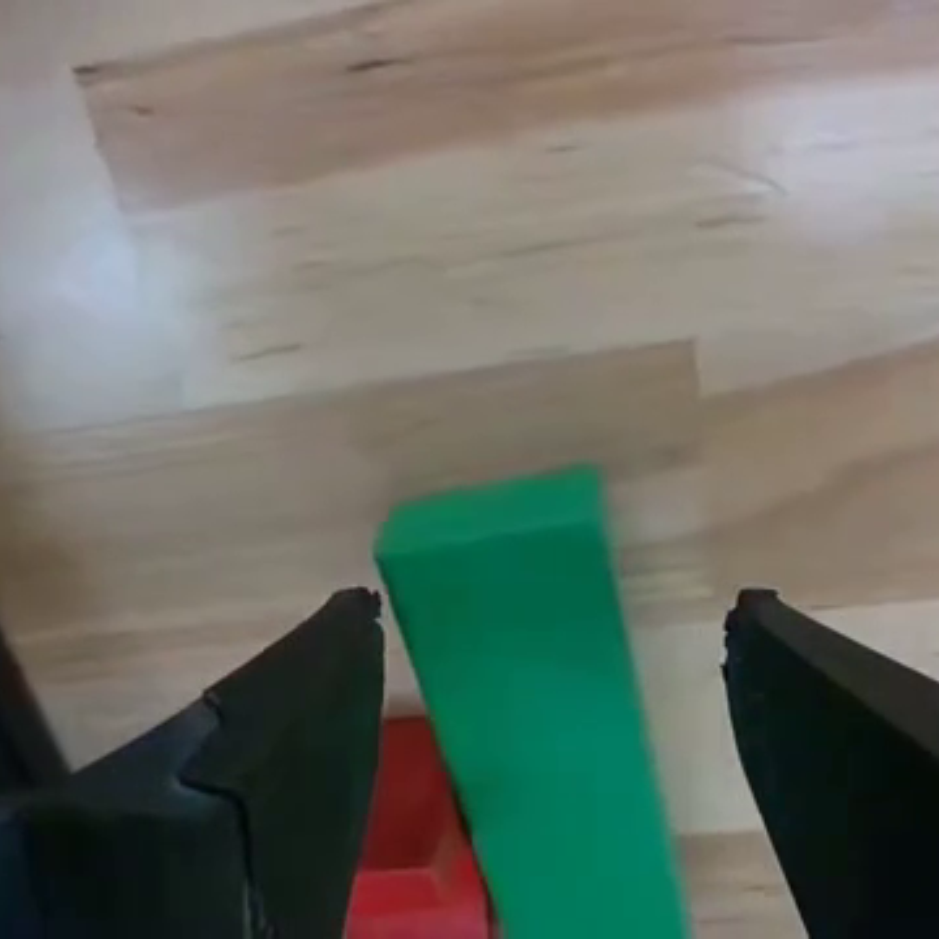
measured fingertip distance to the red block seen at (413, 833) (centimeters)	3.7
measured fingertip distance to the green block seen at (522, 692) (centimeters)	1.3
